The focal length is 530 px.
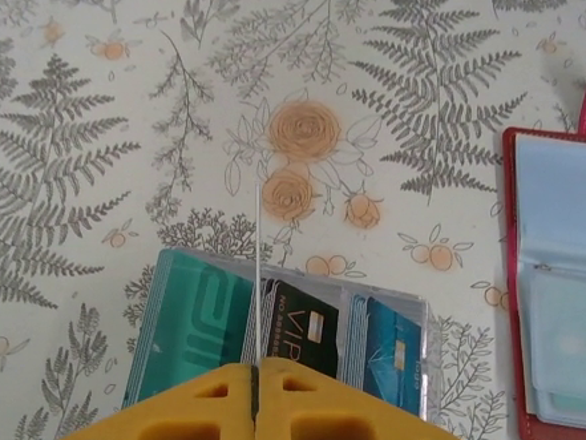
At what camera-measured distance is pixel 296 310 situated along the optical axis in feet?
0.658

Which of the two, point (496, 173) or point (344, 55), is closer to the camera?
point (496, 173)

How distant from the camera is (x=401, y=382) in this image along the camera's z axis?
0.692 ft

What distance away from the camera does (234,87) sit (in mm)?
302

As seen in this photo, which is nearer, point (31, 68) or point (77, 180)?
point (77, 180)

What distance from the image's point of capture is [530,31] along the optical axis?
0.327 metres

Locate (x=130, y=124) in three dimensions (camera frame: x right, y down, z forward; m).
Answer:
(-0.093, -0.055, 0.290)

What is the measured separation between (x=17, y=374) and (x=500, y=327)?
0.741 ft

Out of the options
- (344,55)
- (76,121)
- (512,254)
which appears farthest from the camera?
(344,55)

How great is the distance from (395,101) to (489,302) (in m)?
0.120

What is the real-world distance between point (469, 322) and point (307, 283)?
9.5cm

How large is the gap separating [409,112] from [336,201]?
7.1 cm

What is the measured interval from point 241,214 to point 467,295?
117 millimetres

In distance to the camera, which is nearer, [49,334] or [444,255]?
[49,334]

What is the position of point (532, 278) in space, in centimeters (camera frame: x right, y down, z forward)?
(11.3, 2.7, 26.0)

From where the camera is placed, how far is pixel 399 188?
28.1cm

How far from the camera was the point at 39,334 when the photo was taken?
0.242 meters

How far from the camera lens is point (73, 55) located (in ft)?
1.007

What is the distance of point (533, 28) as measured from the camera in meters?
0.328

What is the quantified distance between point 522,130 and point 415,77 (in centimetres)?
6.6

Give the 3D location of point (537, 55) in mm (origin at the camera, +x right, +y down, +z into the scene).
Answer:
(145, -99, 320)

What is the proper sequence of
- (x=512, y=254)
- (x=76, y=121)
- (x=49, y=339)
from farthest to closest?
(x=76, y=121) → (x=512, y=254) → (x=49, y=339)

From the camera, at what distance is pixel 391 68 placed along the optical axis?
312 mm
